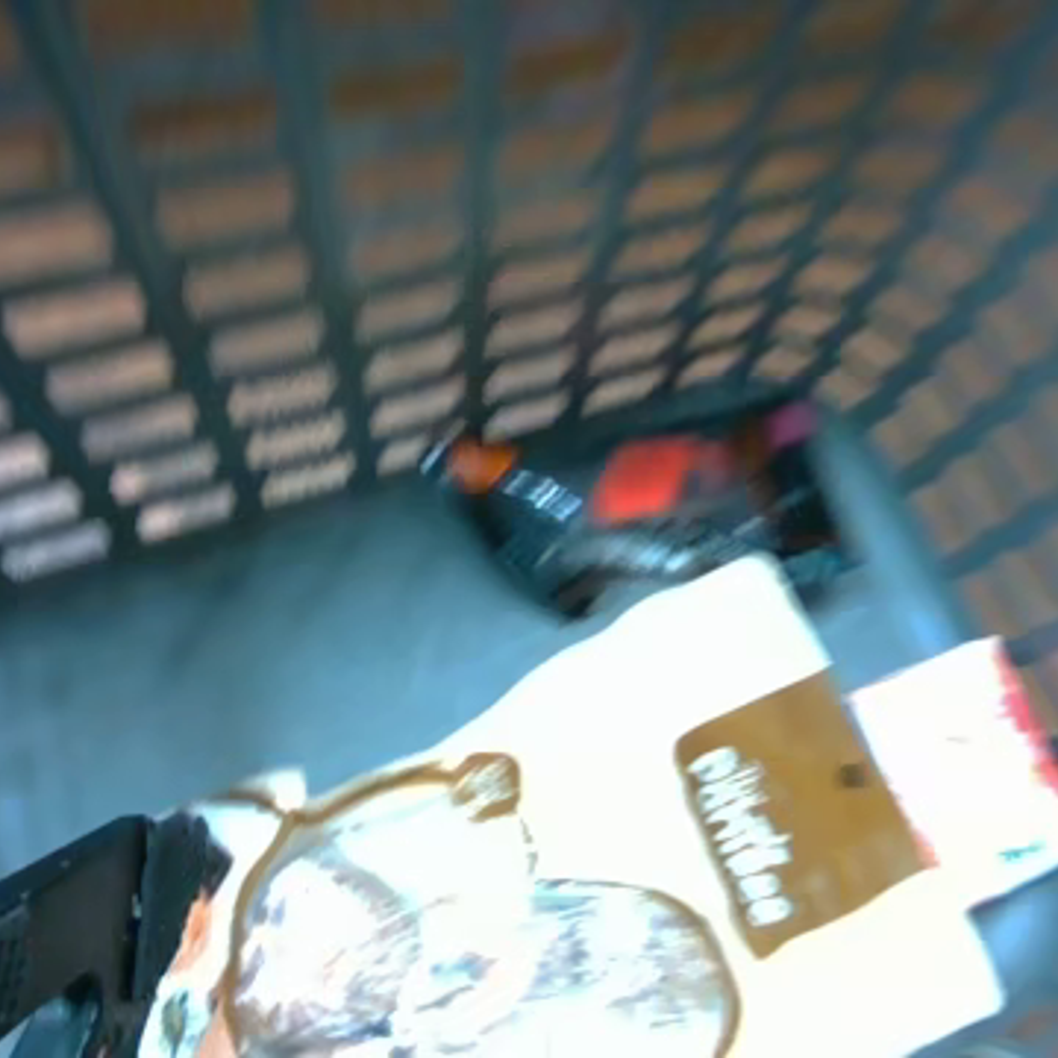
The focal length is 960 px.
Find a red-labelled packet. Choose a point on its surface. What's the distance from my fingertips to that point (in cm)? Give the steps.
Where the fingertips would meet: at (645, 869), depth ≈ 9.5 cm
Red-labelled packet: at (941, 718), depth ≈ 32.1 cm
Forward = object depth − fingertip depth = 32.1 − 9.5 = 22.6 cm
Right of the fingertips ≈ 9.8 cm
Down from the fingertips ≈ 2.9 cm
Total distance = √(forward² + right² + down²) = √(22.6² + 9.8² + 2.9²) = 24.8 cm
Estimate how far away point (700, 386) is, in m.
0.34
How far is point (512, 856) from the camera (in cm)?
26.5
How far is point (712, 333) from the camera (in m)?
0.32
